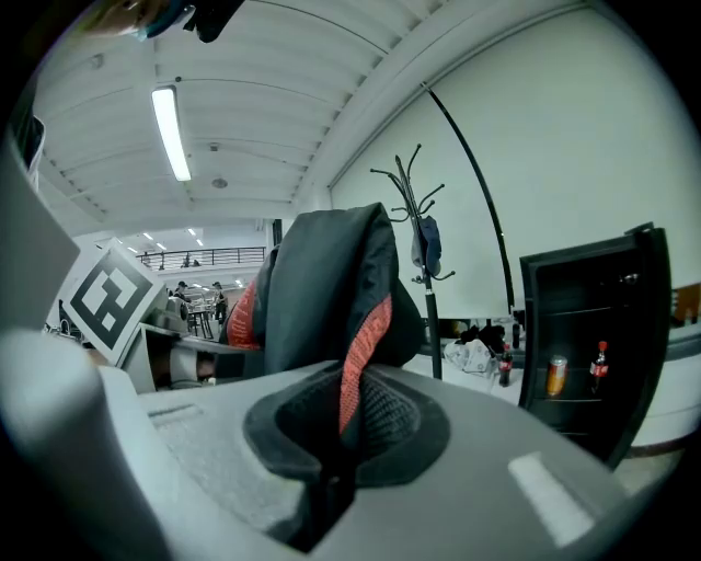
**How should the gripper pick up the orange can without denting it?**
Grip its sides gently, keep upright

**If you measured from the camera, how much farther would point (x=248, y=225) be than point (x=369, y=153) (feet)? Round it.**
13 ft

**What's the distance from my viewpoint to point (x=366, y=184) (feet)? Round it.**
5 ft

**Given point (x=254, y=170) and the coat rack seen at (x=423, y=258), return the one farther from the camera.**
point (x=254, y=170)

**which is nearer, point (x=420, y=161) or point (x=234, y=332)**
point (x=234, y=332)

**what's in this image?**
A fisheye view from a gripper holding dark cloth with red-orange trim, in a white-walled indoor space with a coat rack, a black shelf unit holding drinks, and people in the background.

